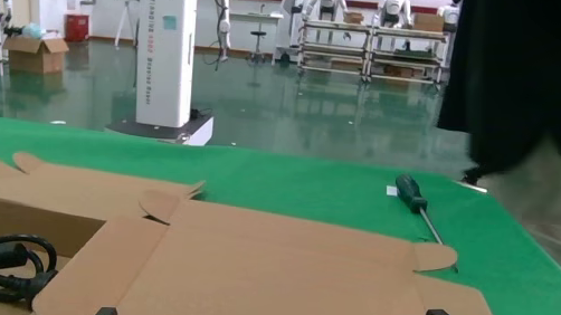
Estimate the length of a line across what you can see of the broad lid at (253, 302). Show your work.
Physical span ≈ 35.4 cm
Edge pixels: (35, 302), (485, 302)
Span in pixels = 485 − 35 = 450 px
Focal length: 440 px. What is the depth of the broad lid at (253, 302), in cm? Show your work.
Depth = focal length × physical span ÷ span in pixels = 440 × 35.4 ÷ 450 = 34.6 cm
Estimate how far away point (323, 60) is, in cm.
614.0
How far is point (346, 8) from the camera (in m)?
6.166
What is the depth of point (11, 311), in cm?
37.3
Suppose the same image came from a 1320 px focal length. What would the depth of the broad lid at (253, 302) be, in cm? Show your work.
Depth = focal length × physical span ÷ span in pixels = 1320 × 35.4 ÷ 450 = 103.8 cm
